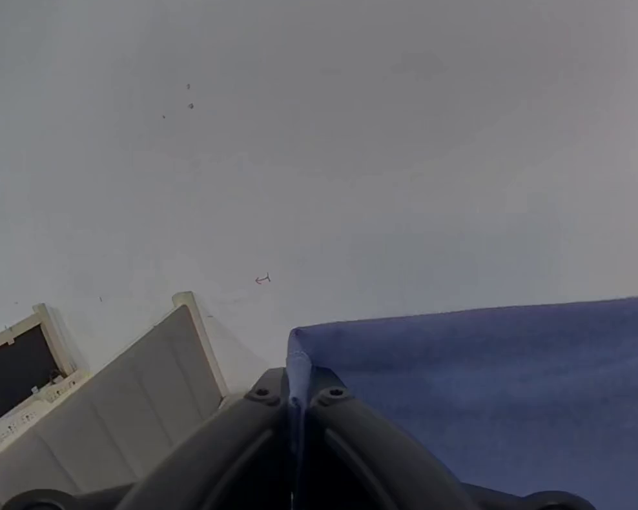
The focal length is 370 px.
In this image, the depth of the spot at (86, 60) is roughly 98.8 centimetres.
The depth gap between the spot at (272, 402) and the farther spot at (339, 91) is 78.7 centimetres.
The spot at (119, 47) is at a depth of 95.1 centimetres.
